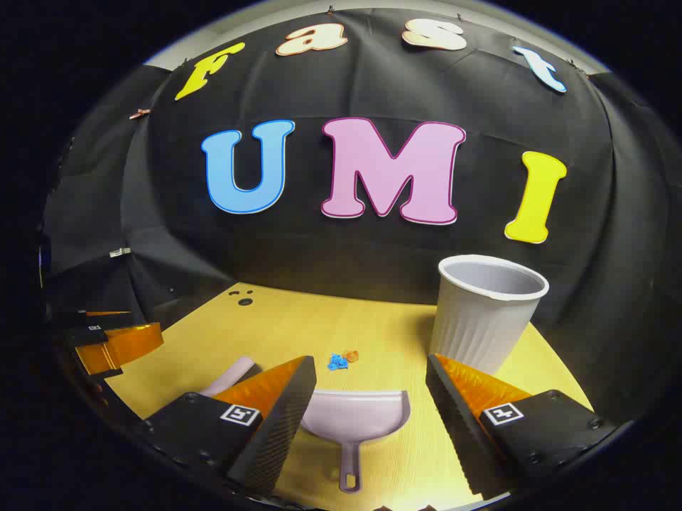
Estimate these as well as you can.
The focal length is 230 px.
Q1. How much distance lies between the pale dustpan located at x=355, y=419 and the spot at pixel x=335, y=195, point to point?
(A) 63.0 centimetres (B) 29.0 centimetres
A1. (A) 63.0 centimetres

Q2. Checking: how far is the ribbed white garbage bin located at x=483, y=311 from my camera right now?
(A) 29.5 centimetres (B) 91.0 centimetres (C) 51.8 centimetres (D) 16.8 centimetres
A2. (A) 29.5 centimetres

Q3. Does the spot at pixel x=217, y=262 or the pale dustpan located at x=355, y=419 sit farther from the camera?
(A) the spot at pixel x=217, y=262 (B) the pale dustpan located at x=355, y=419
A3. (A) the spot at pixel x=217, y=262

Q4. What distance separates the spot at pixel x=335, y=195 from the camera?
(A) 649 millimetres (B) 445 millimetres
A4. (A) 649 millimetres

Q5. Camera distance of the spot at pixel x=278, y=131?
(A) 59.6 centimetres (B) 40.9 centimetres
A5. (A) 59.6 centimetres

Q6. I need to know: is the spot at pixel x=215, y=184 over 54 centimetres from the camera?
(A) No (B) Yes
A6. (B) Yes

